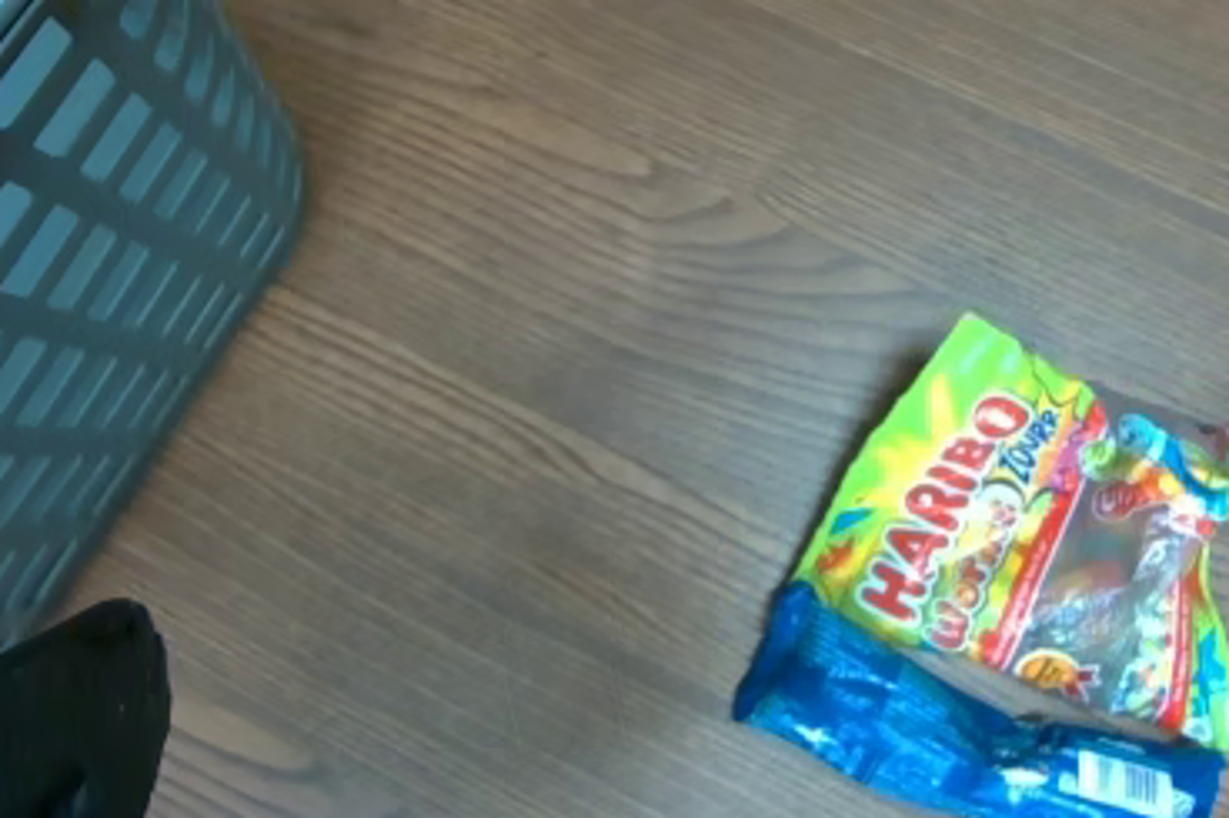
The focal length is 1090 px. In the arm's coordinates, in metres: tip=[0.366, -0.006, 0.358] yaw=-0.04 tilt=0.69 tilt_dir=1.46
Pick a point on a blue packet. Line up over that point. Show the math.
Blue packet: pixel (1040, 779)
Where the gripper would land: (664, 562)
Gap right in the picture ≈ 0.140 m
Gap up in the picture ≈ -0.075 m
Picture right, in the arm's axes = (cos(yaw), sin(yaw)) = (cos(-0.04), sin(-0.04)) = (0.999, -0.040)
Picture up, in the arm's axes = (-sin(yaw), cos(yaw)) = (0.040, 0.999)
Move = gap right · picture right + gap up · picture up = 0.140 · (0.999, -0.040) + (-0.075) · (0.040, 0.999) = (0.137, -0.081) m
Goal = tip + move = (0.366, -0.006) + (0.137, -0.081) = (0.503, -0.087) m
Distance to move = √(0.137² + (-0.081)²) = 0.159 m
Lined up before the move (within 0.02 m)? 0.159 ≥ 0.02, so no
